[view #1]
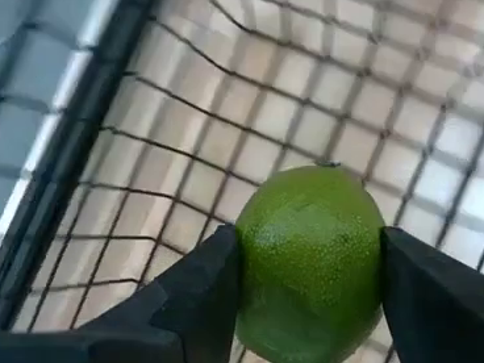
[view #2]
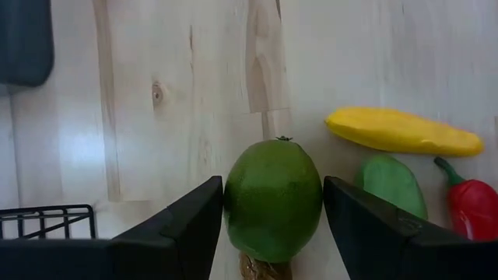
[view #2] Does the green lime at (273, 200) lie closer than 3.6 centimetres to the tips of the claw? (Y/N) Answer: Y
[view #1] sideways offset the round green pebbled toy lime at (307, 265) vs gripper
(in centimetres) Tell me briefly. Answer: Something like 0.2 centimetres left.
